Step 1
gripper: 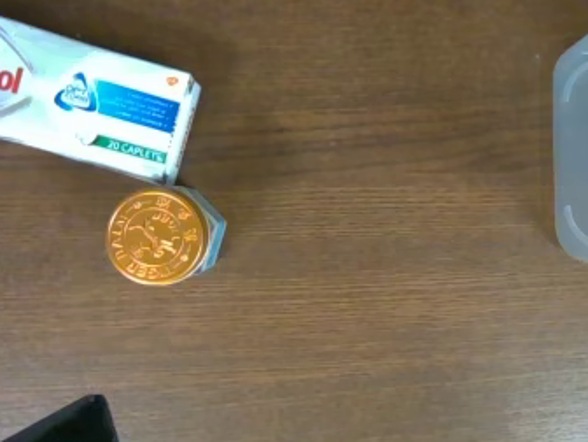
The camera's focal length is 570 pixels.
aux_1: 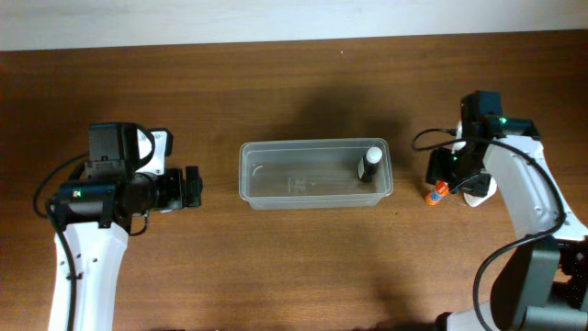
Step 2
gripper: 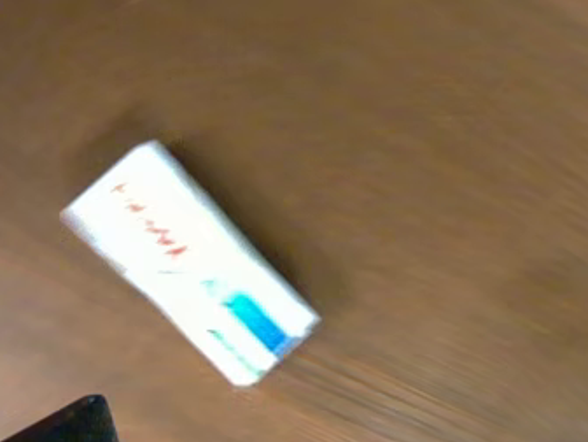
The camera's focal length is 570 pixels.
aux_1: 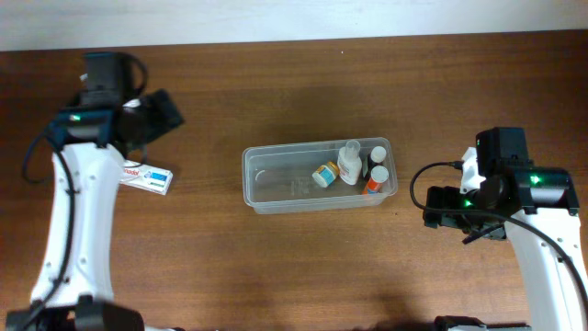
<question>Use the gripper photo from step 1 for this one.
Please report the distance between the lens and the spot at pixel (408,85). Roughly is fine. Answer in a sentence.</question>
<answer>I'd say 29 cm.</answer>
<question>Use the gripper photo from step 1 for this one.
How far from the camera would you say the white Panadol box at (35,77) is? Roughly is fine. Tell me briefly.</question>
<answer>Roughly 27 cm.</answer>
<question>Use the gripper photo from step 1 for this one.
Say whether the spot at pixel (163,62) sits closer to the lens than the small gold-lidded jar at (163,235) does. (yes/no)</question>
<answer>no</answer>
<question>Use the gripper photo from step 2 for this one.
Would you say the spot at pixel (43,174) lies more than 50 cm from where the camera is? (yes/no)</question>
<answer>no</answer>
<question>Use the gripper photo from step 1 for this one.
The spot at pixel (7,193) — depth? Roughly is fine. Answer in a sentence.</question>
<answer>I'd say 30 cm.</answer>
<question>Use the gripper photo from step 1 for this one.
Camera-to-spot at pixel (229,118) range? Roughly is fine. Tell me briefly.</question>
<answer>Maybe 29 cm.</answer>
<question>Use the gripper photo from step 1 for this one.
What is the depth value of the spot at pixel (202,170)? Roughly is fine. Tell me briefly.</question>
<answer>29 cm from the camera.</answer>
